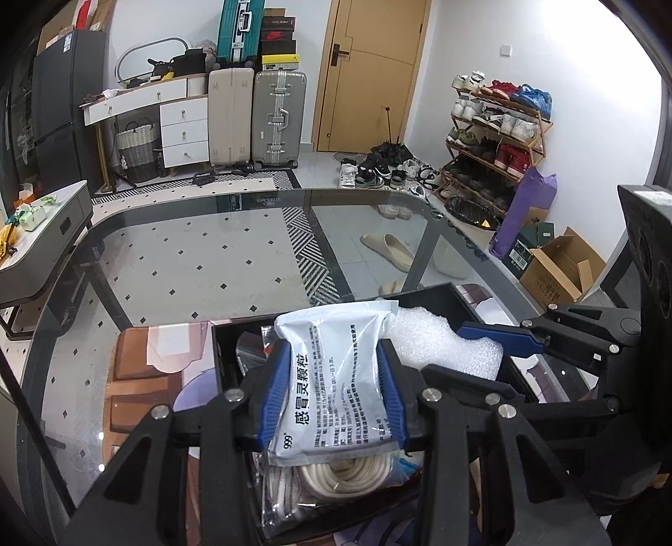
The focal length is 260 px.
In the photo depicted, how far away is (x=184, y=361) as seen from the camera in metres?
0.183

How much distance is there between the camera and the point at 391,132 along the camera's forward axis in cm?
222.3

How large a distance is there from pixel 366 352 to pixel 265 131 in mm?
1783

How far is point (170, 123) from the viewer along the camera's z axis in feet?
4.014

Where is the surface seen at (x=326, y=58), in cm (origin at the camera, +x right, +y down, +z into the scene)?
(-7.0, -184.6, 157.2)

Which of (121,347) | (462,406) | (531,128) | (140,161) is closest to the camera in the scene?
(462,406)

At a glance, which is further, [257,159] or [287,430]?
[257,159]

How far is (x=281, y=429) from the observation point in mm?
96

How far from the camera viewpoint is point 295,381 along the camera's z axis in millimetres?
112

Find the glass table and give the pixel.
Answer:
(176, 268)

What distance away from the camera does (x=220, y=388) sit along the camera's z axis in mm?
107

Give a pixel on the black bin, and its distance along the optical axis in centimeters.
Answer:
(437, 295), 18.8 centimeters

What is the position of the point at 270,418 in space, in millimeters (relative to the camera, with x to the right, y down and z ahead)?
(-21, 46, 75)

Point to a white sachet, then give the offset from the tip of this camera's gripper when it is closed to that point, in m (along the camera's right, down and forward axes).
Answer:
(337, 370), offset (0.001, 0.008, -0.016)

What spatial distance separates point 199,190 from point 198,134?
0.431 meters

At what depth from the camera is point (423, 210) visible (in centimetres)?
50.3

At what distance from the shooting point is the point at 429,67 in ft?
5.592

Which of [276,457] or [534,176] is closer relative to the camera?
[276,457]

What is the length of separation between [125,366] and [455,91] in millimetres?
2452

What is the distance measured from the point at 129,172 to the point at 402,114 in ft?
8.147
